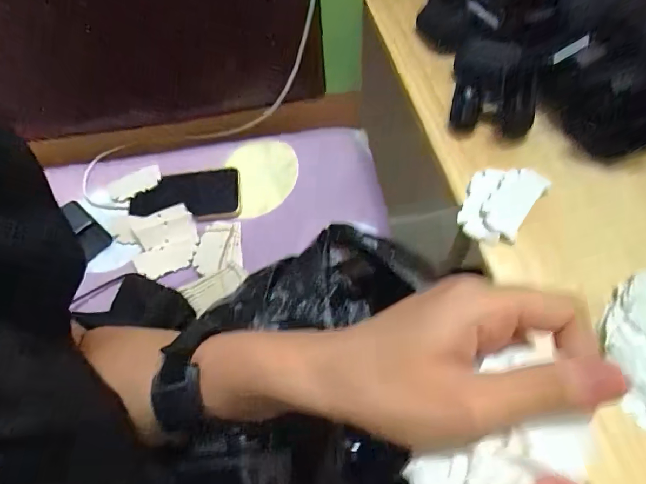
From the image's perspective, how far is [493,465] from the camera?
0.490 ft

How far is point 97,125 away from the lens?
553 mm

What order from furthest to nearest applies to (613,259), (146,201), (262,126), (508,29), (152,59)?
(262,126)
(146,201)
(152,59)
(508,29)
(613,259)

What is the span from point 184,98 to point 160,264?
21.5 centimetres

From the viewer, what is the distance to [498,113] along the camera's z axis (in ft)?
1.246

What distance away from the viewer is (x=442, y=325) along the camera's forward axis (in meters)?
0.160

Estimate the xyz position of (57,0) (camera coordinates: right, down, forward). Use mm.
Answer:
(-258, -234, 405)

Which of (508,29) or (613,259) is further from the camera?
(508,29)

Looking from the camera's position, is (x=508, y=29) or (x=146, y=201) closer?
(x=508, y=29)

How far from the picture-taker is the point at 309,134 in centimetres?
59.8

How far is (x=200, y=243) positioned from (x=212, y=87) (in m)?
0.199

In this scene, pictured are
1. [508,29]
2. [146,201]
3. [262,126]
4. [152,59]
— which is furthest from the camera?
[262,126]

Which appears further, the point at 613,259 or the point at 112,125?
the point at 112,125

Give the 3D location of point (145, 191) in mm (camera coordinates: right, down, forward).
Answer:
(-235, -67, 553)

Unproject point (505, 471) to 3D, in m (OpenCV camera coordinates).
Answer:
(0.065, 0.082, 0.149)

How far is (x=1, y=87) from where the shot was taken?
49.4 centimetres

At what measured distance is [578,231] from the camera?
1.075 feet

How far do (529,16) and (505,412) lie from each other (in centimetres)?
38.7

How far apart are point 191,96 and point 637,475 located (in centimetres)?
56.0

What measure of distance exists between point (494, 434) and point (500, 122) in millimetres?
305

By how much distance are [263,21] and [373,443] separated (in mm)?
395

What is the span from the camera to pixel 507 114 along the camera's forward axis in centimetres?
37.7

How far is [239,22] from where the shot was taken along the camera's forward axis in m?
0.403
